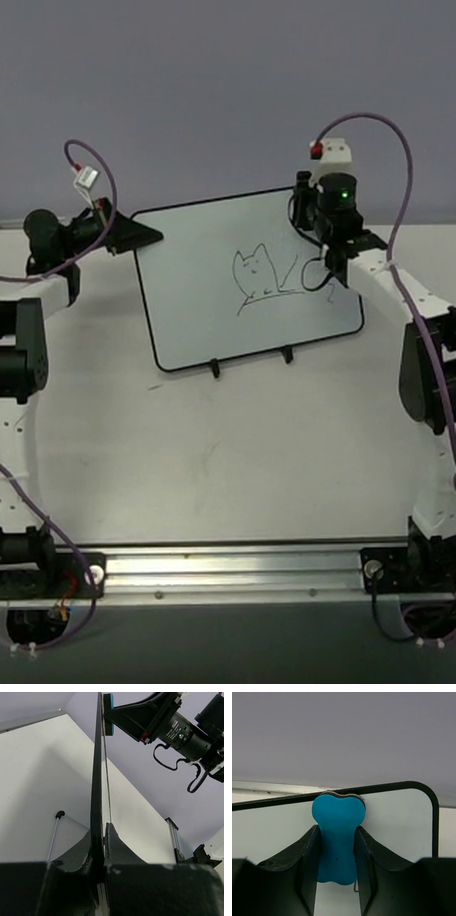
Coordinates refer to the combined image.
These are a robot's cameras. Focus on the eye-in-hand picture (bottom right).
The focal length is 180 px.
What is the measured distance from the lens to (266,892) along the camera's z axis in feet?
0.136

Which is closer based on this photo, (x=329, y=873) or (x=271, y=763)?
(x=329, y=873)

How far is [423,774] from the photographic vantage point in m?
0.356

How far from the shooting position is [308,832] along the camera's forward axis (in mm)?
122

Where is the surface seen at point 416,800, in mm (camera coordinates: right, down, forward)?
(62, -3, 159)

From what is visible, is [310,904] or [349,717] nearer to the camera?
[310,904]

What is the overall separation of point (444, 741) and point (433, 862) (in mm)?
295

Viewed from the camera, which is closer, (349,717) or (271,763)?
(349,717)

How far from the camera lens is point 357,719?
25.6cm

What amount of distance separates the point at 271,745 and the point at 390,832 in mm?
264

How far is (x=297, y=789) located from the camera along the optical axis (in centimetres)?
39.8

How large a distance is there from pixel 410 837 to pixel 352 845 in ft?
0.202

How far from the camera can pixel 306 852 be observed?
0.287ft

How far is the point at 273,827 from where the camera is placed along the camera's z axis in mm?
169

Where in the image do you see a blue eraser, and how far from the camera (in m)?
(338, 827), 0.131 m

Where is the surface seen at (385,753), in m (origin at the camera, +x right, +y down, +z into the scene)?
(0.071, -0.086, 0.317)

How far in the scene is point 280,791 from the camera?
39.6 cm

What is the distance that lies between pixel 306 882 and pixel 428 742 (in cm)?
28.1
